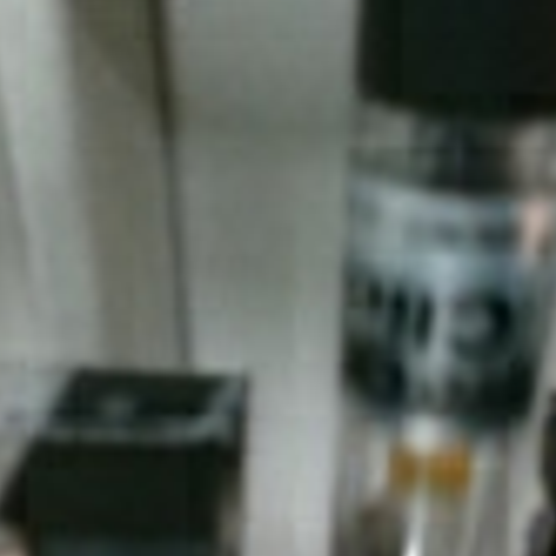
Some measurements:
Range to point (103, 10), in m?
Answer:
about 0.080 m
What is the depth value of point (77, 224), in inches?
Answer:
about 3.1 in
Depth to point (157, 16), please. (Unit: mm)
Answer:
about 89 mm
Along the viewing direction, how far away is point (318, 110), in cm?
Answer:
about 8.9 cm
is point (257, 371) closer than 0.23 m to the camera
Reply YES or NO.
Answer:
YES
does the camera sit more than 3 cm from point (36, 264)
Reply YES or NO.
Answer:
YES
